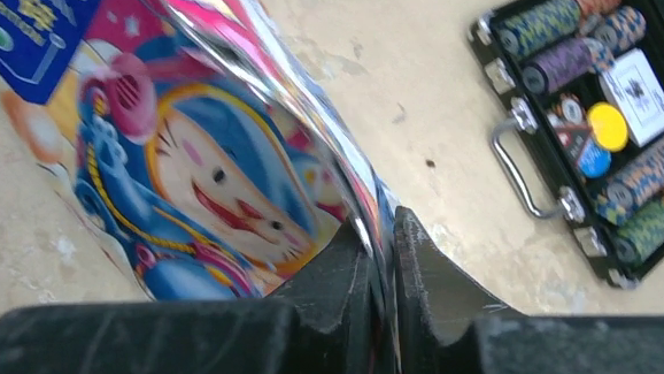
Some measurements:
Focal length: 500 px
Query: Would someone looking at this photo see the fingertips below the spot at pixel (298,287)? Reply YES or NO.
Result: NO
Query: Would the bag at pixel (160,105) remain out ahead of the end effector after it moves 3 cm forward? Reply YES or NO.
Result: YES
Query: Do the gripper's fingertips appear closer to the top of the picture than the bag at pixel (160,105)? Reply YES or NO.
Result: NO
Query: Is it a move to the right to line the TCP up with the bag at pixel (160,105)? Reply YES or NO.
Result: NO
